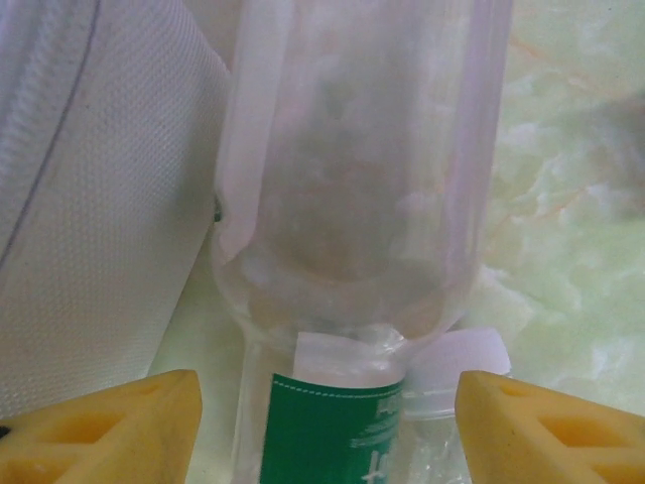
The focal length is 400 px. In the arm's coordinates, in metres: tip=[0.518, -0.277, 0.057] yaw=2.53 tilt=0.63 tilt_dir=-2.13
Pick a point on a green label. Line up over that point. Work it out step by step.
Green label: at (333, 444)
Where the gripper would land: (327, 365)
Offset right in the picture ~ 0.002 m
Offset up in the picture ~ -0.015 m
Picture right, in the arm's axes = (cos(yaw), sin(yaw)) = (cos(2.53), sin(2.53)) = (-0.819, 0.574)
Picture up, in the arm's axes = (-sin(yaw), cos(yaw)) = (-0.574, -0.819)
Move = offset right * picture right + offset up * picture up = 0.002 * (-0.819, 0.574) + (-0.015) * (-0.574, -0.819) = (0.007, 0.013) m
Goal = tip + move = (0.518, -0.277) + (0.007, 0.013) = (0.525, -0.264) m
Distance to move = sqrt(0.007**2 + 0.013**2) = 0.015 m
Lined up before moving (within 0.02 m)? 0.015 < 0.02, so yes
